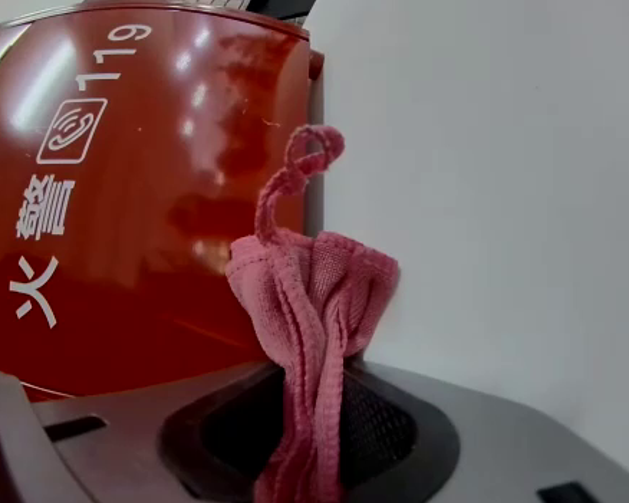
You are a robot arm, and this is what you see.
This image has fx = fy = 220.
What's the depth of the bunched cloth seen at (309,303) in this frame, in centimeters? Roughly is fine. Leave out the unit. 10
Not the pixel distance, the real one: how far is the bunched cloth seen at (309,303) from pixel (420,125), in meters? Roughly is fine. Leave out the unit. 0.10
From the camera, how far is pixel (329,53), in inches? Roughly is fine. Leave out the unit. 7
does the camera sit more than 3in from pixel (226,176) Yes
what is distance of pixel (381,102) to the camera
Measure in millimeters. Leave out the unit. 108
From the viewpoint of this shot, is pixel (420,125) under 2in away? No
